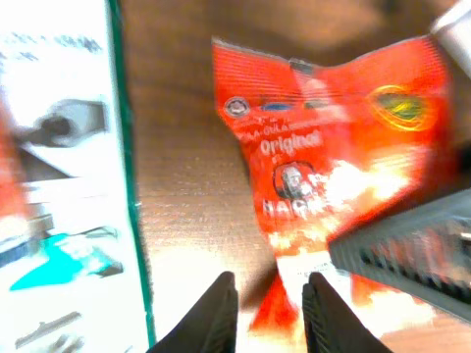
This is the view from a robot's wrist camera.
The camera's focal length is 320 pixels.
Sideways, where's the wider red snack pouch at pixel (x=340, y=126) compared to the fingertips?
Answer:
35 mm to the right
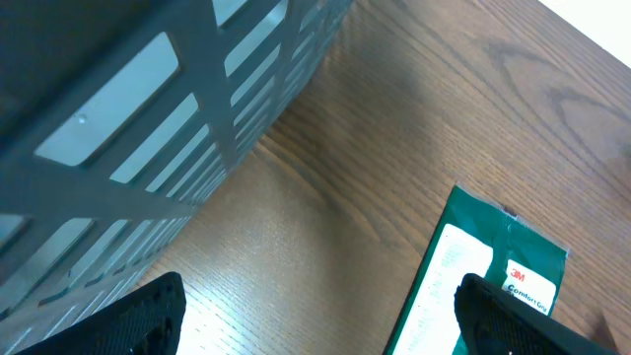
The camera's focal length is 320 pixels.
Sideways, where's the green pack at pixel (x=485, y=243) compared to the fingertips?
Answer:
161 mm to the right
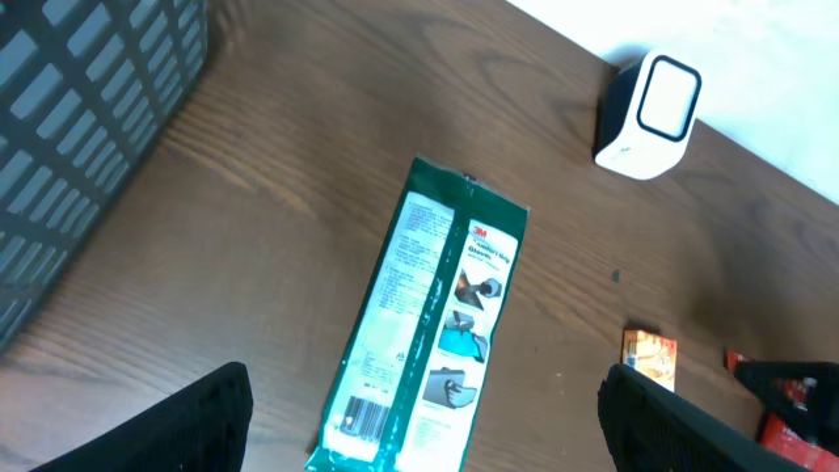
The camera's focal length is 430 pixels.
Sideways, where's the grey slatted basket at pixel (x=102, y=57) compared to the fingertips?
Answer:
157 mm to the left
